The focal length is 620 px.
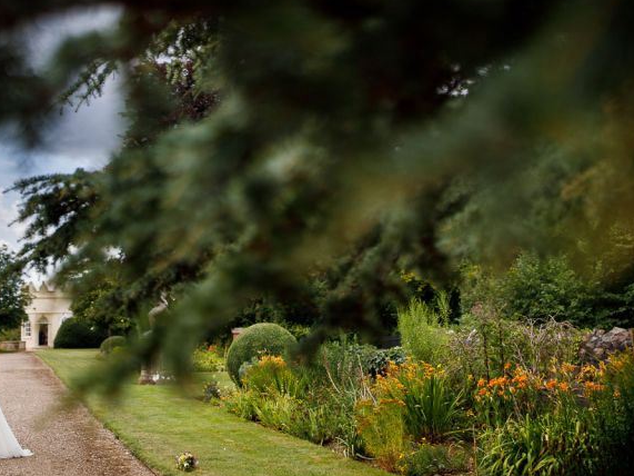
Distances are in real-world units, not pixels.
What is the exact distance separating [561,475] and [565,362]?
1653 millimetres

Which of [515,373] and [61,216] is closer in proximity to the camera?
[61,216]

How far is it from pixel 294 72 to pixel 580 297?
53.2 ft

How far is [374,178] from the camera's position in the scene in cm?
98

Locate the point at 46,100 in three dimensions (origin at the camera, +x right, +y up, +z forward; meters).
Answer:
(-0.59, 0.30, 1.30)

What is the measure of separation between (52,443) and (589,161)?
861 cm

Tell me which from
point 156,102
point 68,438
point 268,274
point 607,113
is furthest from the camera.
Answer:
point 68,438

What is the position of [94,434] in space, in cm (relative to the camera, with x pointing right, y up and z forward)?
(-325, -287, 882)

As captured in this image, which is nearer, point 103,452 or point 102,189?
point 102,189

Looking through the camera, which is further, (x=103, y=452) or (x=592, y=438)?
(x=103, y=452)

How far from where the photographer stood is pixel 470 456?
258 inches

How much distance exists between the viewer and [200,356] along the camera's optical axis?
19.1 meters

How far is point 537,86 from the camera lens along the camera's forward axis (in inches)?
32.4

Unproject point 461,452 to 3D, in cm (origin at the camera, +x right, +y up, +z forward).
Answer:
(149, -222, 655)

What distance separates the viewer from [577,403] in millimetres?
6778

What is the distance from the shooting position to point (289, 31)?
1029mm

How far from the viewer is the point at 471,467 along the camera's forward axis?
21.1ft

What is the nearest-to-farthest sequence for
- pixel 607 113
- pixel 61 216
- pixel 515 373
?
pixel 607 113 < pixel 61 216 < pixel 515 373

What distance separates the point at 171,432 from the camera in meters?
8.85

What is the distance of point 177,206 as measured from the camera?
1391 mm

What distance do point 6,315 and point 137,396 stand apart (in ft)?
83.3

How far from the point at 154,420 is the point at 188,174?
923 cm

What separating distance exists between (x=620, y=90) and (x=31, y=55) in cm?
106
